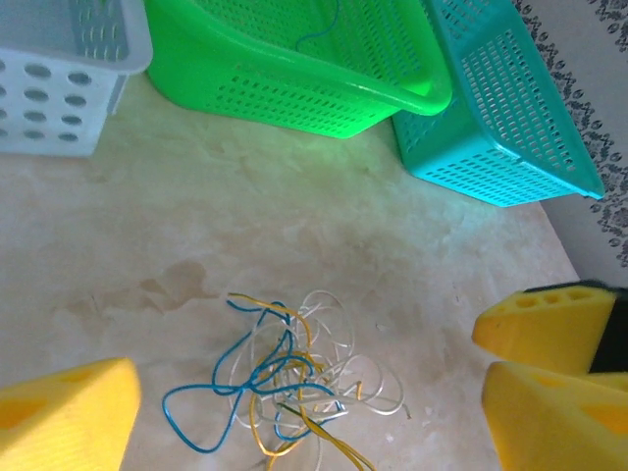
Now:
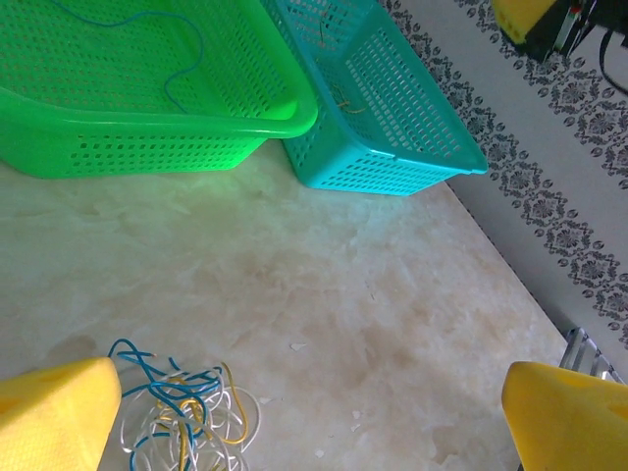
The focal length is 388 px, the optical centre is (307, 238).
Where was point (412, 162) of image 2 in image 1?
[534, 168]
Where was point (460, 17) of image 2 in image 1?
[598, 31]
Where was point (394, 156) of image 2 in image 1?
[519, 158]
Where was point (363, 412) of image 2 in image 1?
[435, 411]
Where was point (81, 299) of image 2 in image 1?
[199, 228]
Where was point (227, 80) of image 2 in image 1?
[356, 51]
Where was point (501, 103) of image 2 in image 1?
[623, 131]
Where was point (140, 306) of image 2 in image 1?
[248, 249]
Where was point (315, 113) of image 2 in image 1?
[449, 95]
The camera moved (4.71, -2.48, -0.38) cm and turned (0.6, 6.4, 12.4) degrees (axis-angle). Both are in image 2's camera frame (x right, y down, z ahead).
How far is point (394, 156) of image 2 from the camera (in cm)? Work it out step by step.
Match in image 1: (519, 158)
Lens distortion: small
Corrected for the turn = (519, 158) rotated by (-0.6, -6.4, -12.4) degrees = (446, 129)
Shift in x = 446 − 394 = 52 px
Pixels from centre = 446 − 307 = 139 px
Depth = (focal length × move right − pixels from centre × move ahead) ÷ shift = (388 × 4.71 − 139 × (-0.38)) ÷ 52 = (1827.48 − (-52.82)) ÷ 52 = 1880.3 ÷ 52 = 36.2 cm
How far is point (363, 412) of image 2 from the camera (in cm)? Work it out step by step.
Match in image 1: (435, 411)
Lens distortion: small
Corrected for the turn = (435, 411) rotated by (-0.6, -6.4, -12.4) degrees = (422, 384)
Shift in x = 422 − 363 = 59 px
Pixels from centre = 422 − 307 = 115 px
Depth = (focal length × move right − pixels from centre × move ahead) ÷ shift = (388 × 4.71 − 115 × (-0.38)) ÷ 59 = (1827.48 − (-43.7)) ÷ 59 = 1871.18 ÷ 59 = 31.7 cm
